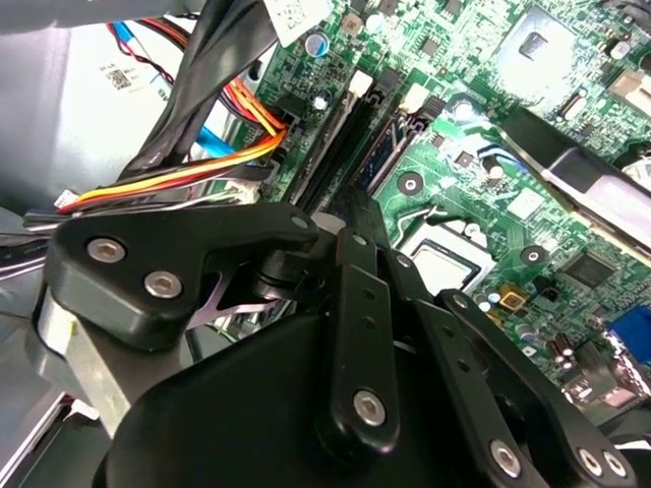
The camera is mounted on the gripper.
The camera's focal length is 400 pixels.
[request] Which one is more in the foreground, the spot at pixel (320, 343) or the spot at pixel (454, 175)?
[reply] That's the spot at pixel (320, 343).
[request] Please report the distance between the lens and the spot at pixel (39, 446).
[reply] Maybe 20.5 cm.
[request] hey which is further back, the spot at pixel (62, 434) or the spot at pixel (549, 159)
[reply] The spot at pixel (62, 434) is more distant.
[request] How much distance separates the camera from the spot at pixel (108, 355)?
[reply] Close to 7.0 cm.
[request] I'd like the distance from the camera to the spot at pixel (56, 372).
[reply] It's about 8.3 cm away.
